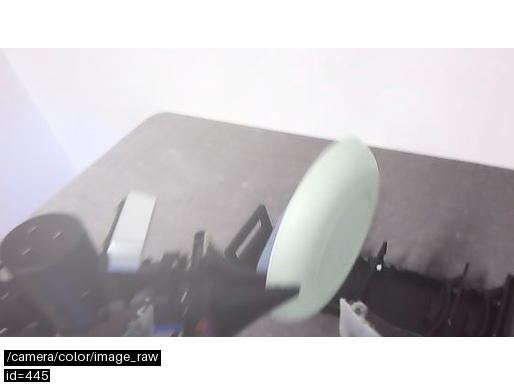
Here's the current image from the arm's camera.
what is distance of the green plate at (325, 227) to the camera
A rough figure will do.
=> 379 mm.
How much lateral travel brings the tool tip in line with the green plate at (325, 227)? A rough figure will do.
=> Right 65 mm.
